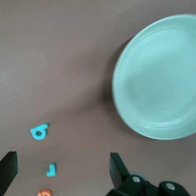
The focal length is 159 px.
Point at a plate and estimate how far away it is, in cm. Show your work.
Location: (164, 77)
Opposite edges: (158, 20), (158, 139)
Size in the image = 139 - 20 = 119 px
Physical size ≈ 19.2 cm
Distance = focal length × physical size / size in the image = 159 × 19.2 / 119 = 25.7 cm
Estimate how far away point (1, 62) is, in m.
0.262
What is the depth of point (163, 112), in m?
0.283
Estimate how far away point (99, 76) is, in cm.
27.0
